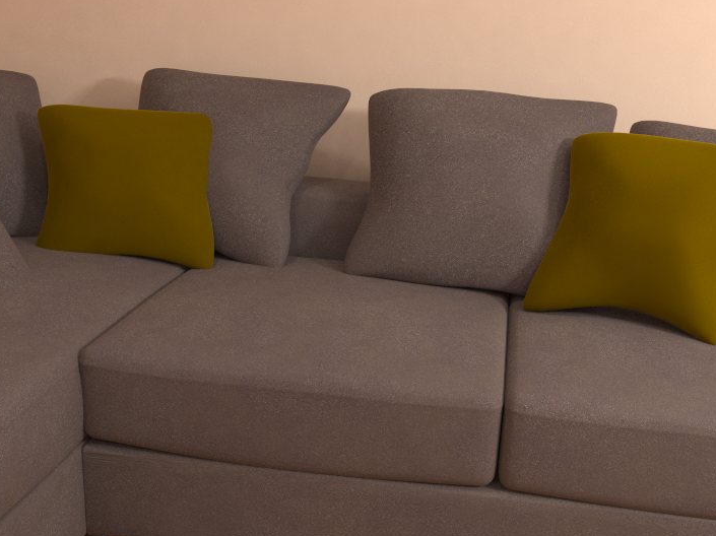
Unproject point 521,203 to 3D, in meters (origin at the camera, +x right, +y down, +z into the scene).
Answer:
(0.47, -0.19, 2.58)

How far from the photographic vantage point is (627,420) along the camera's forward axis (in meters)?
1.93

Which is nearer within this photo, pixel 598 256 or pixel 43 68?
pixel 598 256

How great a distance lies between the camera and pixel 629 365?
83.4 inches

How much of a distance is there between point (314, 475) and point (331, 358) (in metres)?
0.28

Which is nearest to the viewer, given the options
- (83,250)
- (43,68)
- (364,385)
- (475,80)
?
(364,385)

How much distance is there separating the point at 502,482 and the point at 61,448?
1.01 metres

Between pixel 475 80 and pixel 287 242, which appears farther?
pixel 475 80

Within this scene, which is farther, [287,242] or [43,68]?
[43,68]

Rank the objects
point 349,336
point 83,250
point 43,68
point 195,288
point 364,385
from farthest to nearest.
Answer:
1. point 43,68
2. point 83,250
3. point 195,288
4. point 349,336
5. point 364,385

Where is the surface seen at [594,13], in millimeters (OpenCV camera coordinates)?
(813, -873, 3078)

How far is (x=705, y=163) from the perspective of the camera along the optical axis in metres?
2.36

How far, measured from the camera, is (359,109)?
3313 mm

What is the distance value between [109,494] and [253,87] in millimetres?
1419

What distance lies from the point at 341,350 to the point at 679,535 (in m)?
0.88

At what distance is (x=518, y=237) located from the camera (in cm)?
258

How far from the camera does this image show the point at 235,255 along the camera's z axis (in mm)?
2867

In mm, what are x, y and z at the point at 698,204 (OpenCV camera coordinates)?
(874, -164, 2273)

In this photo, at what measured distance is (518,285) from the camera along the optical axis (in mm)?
2612

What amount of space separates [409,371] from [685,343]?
0.73 metres

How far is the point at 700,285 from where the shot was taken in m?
2.25

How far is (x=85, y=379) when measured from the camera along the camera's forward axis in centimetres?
214

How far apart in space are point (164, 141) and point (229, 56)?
0.66 metres
